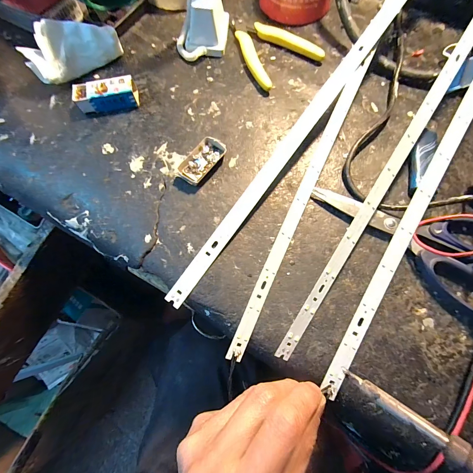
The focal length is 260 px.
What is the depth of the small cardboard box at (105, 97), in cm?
27.0
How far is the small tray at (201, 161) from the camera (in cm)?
24.8
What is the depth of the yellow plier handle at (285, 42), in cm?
29.7
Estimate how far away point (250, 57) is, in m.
0.28
